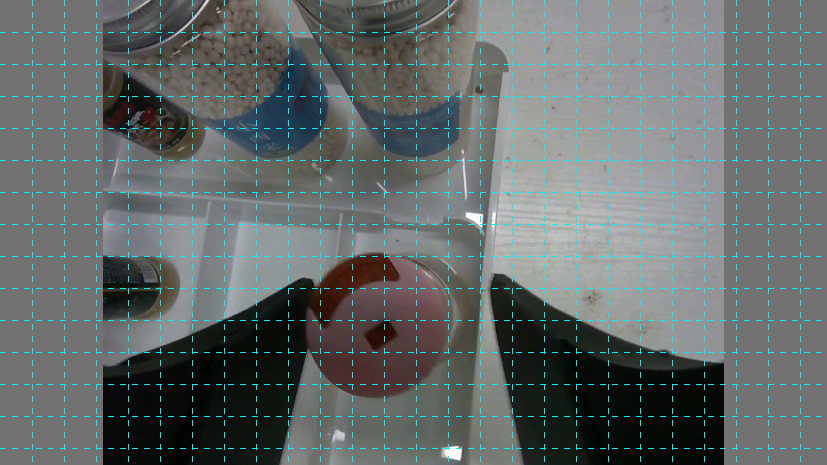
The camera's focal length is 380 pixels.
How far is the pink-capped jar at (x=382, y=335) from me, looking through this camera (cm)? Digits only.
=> 12
